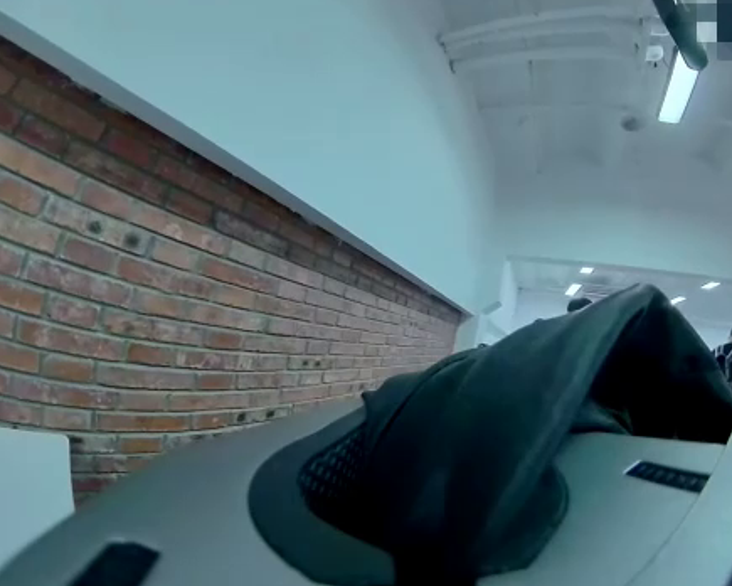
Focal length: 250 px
depth to the surface at (x=502, y=219): 2.45 m.
the surface at (x=355, y=322) camera depth: 1.08 m.
the surface at (x=251, y=53) / the surface at (x=512, y=91) distance: 1.99 m.
